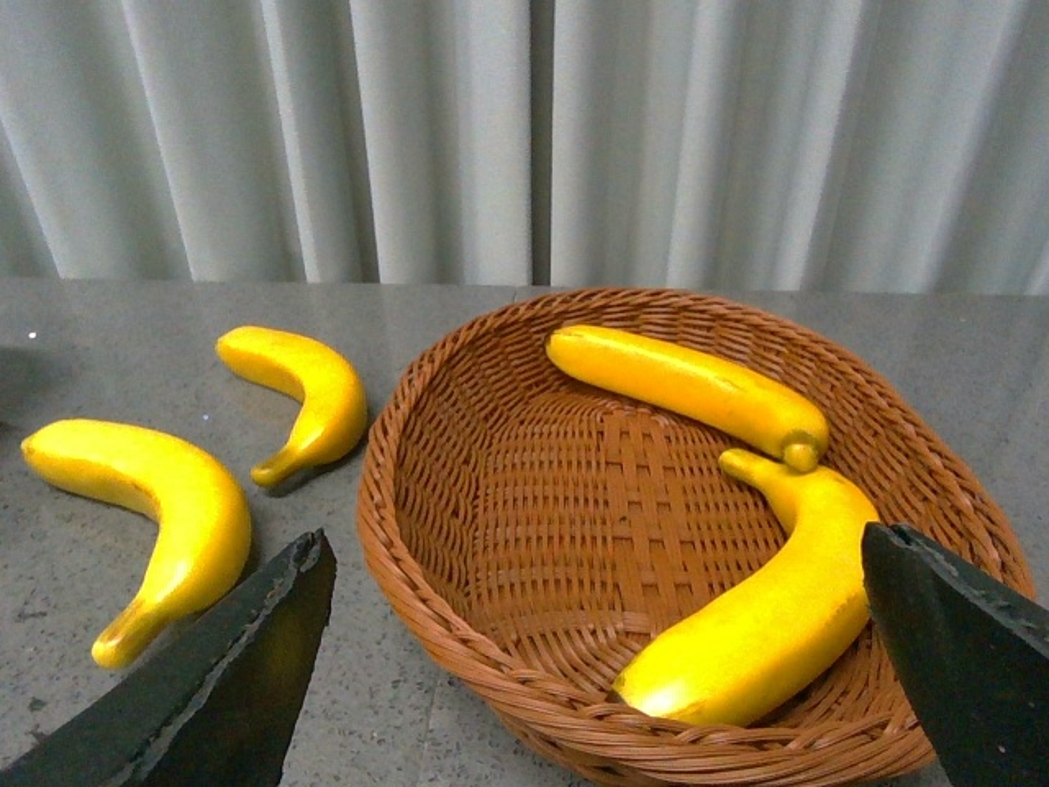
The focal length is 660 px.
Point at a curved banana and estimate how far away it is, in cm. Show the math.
Pixel: (694, 384)
Edges: (556, 329), (826, 441)
Apparent span = √((826 − 556)² + (441 − 329)²) = 292 px
Actual span ≈ 17.0 cm
Depth = focal length × actual span ÷ apparent span = 660 × 17.0 ÷ 292 = 38.4 cm
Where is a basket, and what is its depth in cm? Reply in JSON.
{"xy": [548, 517], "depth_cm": 32.5}
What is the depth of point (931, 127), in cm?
58.0
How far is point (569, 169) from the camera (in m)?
0.594
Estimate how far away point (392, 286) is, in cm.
63.6
